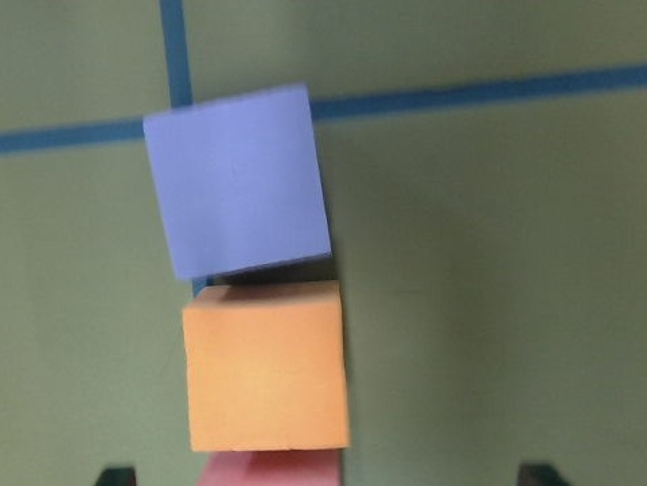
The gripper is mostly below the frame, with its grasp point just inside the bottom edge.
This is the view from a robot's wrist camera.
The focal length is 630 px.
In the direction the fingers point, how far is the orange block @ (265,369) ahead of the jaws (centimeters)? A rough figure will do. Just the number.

8

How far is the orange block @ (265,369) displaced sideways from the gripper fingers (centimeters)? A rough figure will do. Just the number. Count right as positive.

-2

